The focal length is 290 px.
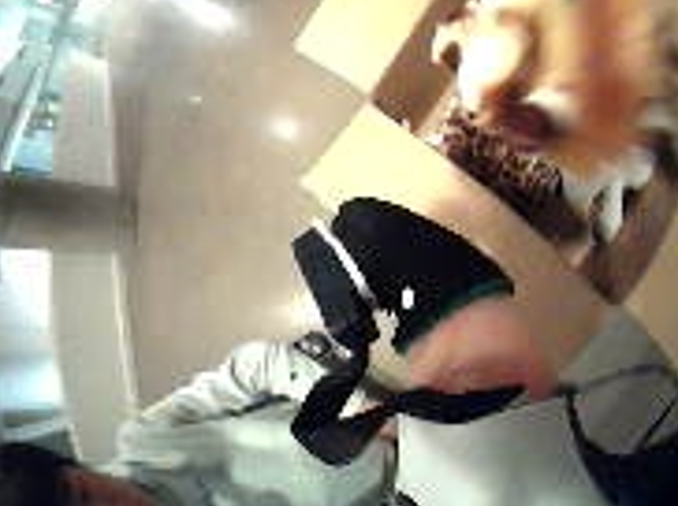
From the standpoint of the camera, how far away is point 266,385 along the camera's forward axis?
0.592m

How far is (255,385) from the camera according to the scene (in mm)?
590

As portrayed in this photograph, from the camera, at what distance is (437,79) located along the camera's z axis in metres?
0.337

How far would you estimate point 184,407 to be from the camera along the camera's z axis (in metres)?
0.547

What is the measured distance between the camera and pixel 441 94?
0.371m

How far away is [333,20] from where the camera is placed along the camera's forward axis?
253mm

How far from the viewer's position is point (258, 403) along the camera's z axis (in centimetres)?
62.4

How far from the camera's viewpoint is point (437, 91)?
1.176 ft

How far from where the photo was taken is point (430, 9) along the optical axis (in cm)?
22.5
